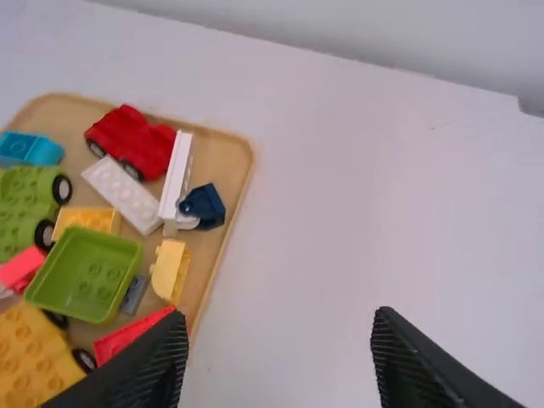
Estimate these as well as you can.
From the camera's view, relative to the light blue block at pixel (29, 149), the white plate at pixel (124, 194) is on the right.
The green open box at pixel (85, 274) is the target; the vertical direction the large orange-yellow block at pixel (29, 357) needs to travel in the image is up.
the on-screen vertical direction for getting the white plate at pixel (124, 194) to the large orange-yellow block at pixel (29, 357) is down
